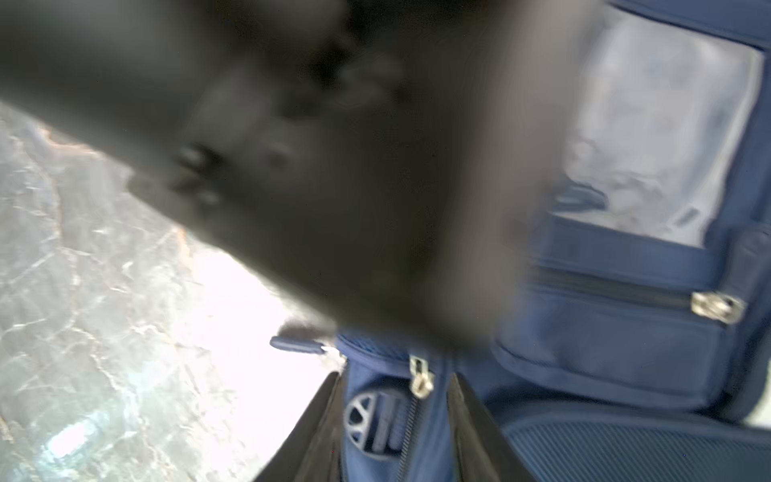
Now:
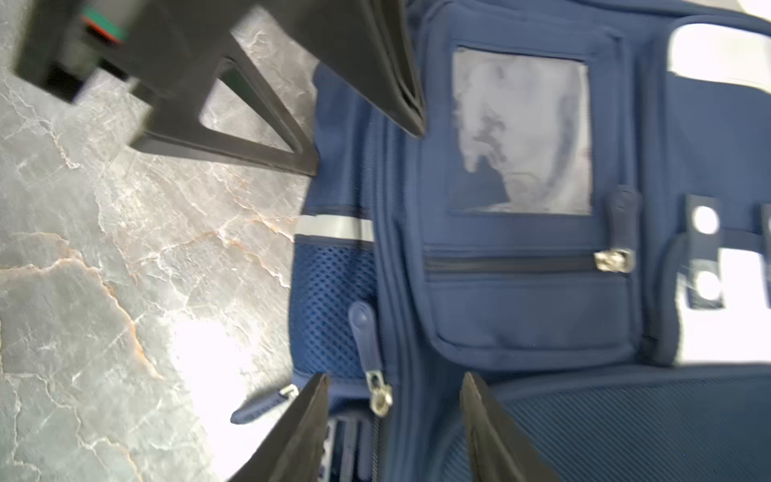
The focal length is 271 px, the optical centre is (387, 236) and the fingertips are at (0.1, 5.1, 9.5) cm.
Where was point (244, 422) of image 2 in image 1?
[281, 349]
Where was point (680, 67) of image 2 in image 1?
out of view
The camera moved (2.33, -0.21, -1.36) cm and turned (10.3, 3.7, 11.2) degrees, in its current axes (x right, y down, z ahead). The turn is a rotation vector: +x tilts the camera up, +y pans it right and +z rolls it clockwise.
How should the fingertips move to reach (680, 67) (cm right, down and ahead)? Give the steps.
In image 1: out of view, so can't triangulate
Estimated depth: about 15.0 cm
Right of the camera: about 16.3 cm
Down from the camera: about -8.8 cm
Offset = (right, down, depth) - fingertips = (16.3, -8.8, 15.0) - (0.1, 5.1, 9.5) = (16.2, -13.9, 5.5) cm
Between the fingers? no
